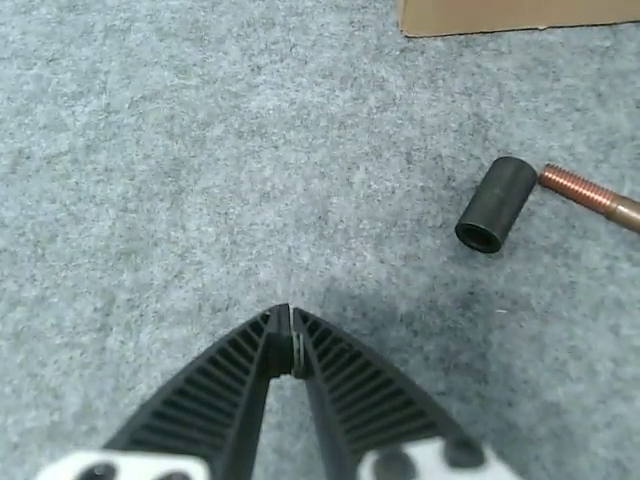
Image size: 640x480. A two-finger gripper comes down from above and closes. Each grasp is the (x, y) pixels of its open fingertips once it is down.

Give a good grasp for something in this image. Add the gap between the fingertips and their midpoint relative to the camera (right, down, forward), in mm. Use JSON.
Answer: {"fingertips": [[444, 185], [542, 235]], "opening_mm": 41, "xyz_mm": [68, -12, 176]}

